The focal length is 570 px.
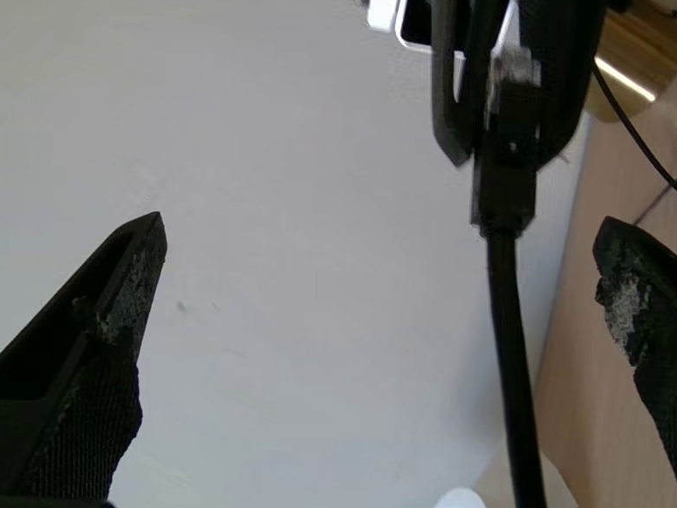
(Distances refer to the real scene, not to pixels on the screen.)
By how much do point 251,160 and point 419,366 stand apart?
23.5cm

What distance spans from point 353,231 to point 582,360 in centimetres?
23.6

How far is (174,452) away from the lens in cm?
42.4

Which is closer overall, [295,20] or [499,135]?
[499,135]

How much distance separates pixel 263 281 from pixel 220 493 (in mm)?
168

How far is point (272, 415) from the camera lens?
1.489 feet

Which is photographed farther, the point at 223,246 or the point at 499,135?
the point at 223,246

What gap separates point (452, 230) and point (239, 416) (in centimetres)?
26.2

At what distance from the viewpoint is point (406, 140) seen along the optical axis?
555 millimetres

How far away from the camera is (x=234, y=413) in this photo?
0.444m

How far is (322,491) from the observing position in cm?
45.4

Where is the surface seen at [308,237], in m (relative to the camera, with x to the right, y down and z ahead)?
(-0.026, -0.014, 0.498)

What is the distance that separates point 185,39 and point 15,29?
0.135 m

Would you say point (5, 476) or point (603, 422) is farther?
point (603, 422)

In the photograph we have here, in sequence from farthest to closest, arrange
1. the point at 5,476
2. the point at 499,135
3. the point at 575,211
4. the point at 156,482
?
1. the point at 575,211
2. the point at 156,482
3. the point at 499,135
4. the point at 5,476

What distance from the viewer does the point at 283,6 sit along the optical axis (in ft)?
1.781

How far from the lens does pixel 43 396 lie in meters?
0.078

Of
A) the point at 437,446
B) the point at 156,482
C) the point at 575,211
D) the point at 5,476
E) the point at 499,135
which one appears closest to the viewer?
the point at 5,476

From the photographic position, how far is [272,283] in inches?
18.82

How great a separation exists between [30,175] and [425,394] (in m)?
0.371

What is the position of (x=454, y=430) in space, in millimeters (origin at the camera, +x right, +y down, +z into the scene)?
(103, 157, 503)

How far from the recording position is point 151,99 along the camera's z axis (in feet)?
1.574

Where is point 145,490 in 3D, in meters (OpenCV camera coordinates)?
(-0.141, 0.173, 0.411)
